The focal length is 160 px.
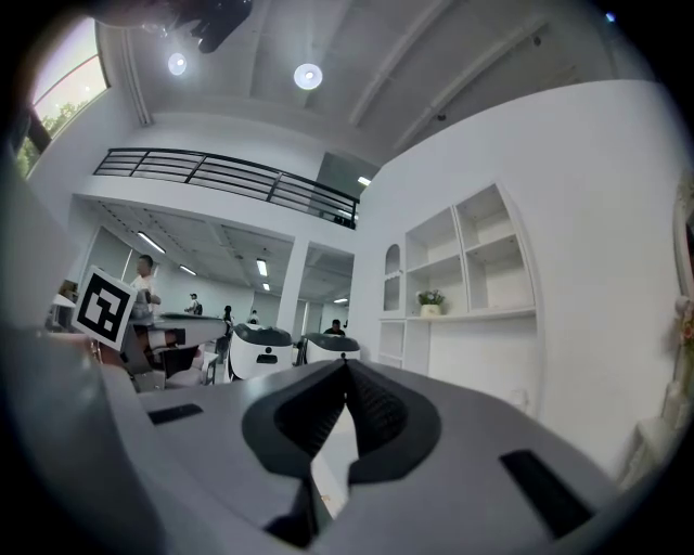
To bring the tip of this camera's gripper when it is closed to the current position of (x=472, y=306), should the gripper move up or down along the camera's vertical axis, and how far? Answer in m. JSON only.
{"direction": "down", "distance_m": 0.071}

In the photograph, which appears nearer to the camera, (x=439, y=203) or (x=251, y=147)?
(x=439, y=203)

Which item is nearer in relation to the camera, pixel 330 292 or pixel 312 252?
pixel 312 252

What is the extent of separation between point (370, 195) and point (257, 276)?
455.1 cm

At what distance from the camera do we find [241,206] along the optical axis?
2.054m

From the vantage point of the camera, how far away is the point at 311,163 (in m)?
3.199

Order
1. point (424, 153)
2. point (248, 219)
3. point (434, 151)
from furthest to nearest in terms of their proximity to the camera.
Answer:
point (248, 219) → point (424, 153) → point (434, 151)

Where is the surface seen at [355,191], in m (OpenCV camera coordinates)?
(0.191, -2.661, 4.577)

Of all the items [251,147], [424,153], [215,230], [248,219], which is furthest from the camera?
[251,147]

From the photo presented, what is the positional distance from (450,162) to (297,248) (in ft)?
6.867

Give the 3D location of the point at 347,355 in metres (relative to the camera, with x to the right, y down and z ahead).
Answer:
(-0.012, 0.714, 1.460)

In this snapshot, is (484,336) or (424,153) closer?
(484,336)

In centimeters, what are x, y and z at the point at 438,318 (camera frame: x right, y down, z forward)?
(47.6, 20.6, 79.1)

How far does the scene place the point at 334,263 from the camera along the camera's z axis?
3.651 m

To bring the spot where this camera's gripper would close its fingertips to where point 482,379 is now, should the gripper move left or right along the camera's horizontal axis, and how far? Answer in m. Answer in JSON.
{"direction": "right", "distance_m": 0.722}

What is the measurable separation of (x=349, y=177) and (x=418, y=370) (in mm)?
4716

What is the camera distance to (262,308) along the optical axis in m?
5.462

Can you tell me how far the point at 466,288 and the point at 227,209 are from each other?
287.0 cm

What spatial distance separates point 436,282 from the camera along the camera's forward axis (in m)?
1.104

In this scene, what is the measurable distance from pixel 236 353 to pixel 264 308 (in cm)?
491.0

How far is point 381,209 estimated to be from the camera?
2.165m

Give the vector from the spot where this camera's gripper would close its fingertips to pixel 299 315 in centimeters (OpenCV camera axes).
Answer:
(-180.9, 130.7, 573.9)

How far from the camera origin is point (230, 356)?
1.105 metres

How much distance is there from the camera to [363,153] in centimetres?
363.3

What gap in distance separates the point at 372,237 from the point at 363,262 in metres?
0.372

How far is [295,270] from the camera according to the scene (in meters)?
2.207

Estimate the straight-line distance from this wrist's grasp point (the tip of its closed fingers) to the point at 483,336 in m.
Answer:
1.007
